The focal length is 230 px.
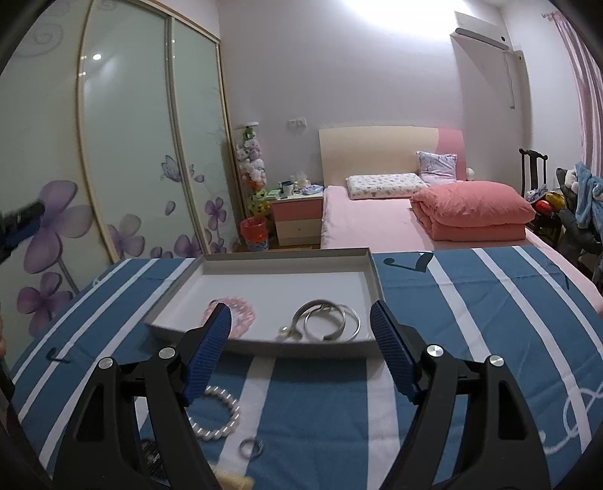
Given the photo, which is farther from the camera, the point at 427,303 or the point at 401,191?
the point at 401,191

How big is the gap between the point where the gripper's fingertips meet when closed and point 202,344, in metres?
0.06

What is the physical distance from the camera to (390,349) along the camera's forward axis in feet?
0.28

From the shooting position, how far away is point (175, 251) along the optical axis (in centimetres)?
136.1

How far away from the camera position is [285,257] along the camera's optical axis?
418 millimetres

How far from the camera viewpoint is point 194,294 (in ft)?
1.25

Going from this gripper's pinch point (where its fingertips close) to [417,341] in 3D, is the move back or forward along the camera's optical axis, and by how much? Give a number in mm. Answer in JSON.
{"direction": "back", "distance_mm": 51}

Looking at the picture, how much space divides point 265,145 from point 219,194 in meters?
0.67

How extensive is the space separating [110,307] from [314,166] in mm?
2061

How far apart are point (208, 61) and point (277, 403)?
96.55 inches

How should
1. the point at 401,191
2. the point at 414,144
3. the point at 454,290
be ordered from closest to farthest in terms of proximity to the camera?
the point at 454,290 → the point at 401,191 → the point at 414,144

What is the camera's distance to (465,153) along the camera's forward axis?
71.40 inches

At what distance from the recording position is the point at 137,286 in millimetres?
418

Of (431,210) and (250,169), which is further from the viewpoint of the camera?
(250,169)

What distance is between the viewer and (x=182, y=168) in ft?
4.61

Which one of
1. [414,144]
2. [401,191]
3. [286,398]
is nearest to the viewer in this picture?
[286,398]

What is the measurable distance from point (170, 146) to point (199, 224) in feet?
2.00

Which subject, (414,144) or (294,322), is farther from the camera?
(414,144)

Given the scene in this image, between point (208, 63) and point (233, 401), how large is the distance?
2416mm

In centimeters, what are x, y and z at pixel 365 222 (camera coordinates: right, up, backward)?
(37.7, 13.2, -134.2)

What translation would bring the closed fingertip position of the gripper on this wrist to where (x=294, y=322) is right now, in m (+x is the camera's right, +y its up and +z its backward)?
(-0.010, -0.064, -0.163)

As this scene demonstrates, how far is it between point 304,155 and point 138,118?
1519 millimetres

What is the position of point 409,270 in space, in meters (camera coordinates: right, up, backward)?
(0.186, -0.044, -0.368)

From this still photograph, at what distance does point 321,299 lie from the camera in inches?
13.20

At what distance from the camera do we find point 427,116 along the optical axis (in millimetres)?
1744

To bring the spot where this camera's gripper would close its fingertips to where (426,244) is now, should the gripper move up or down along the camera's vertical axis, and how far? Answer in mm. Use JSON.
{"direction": "up", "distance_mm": 41}

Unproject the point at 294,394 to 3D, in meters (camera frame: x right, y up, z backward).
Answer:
(-0.007, -0.151, -0.201)
